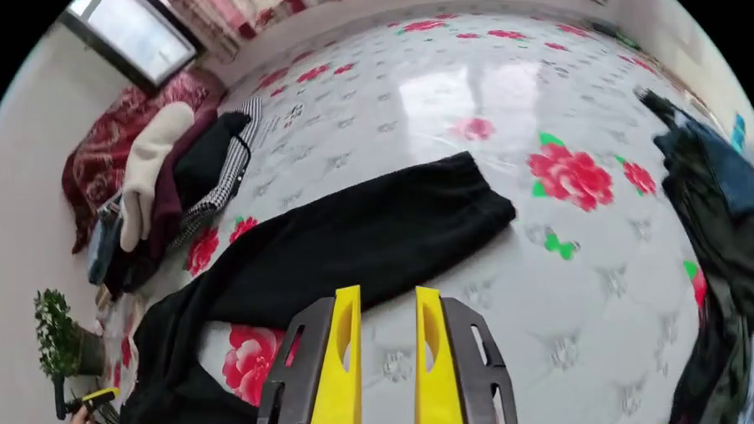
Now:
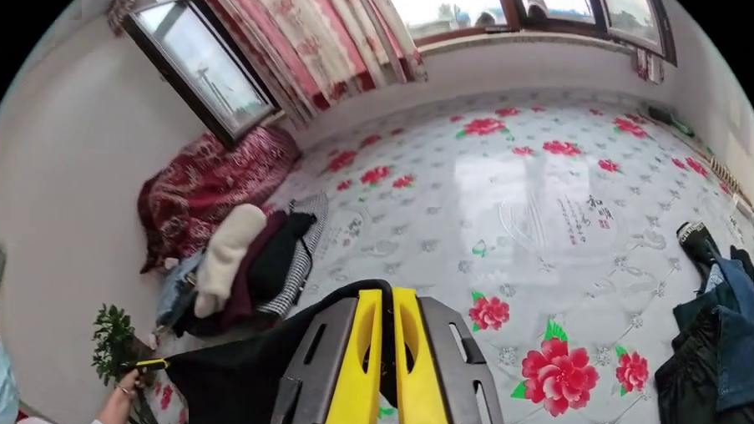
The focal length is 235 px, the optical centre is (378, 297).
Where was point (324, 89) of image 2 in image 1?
[250, 18]
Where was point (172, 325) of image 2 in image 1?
[103, 279]
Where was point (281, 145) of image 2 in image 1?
[207, 84]
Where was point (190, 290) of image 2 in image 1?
[114, 221]
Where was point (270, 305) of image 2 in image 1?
[203, 198]
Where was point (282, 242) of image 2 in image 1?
[214, 137]
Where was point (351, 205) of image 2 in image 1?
[288, 100]
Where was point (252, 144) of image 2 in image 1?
[175, 88]
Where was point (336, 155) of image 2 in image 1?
[267, 76]
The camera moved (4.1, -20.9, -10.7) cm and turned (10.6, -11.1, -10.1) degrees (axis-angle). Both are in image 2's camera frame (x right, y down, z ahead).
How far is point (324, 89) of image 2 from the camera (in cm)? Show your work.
Match in image 1: (250, 18)
Lens distortion: too large to triangulate
Depth: about 98.0 cm
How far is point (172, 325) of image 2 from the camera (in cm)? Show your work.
Match in image 1: (103, 279)
Lens distortion: too large to triangulate
Depth: about 69.8 cm
